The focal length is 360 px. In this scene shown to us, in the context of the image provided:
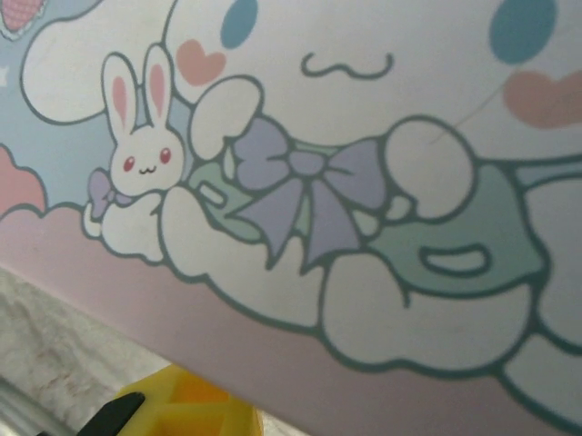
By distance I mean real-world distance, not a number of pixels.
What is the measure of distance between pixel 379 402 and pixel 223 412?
0.086ft

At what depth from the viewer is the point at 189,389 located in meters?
0.066

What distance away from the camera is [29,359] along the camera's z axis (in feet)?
1.278

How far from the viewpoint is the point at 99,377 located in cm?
31.4

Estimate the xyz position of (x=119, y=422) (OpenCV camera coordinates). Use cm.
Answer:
(-2.8, 3.3, 5.6)

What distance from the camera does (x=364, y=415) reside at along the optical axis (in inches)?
1.99

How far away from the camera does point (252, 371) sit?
5.8cm

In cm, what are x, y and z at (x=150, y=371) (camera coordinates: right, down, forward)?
(-10.9, 11.7, 26.9)

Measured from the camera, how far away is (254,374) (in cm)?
5.8

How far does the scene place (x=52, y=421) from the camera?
390mm

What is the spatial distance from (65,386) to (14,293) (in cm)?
11.5

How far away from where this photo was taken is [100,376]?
1.029ft

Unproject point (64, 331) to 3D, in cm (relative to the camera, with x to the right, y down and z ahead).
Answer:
(-21.7, 10.8, 33.3)

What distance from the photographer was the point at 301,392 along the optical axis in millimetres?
54
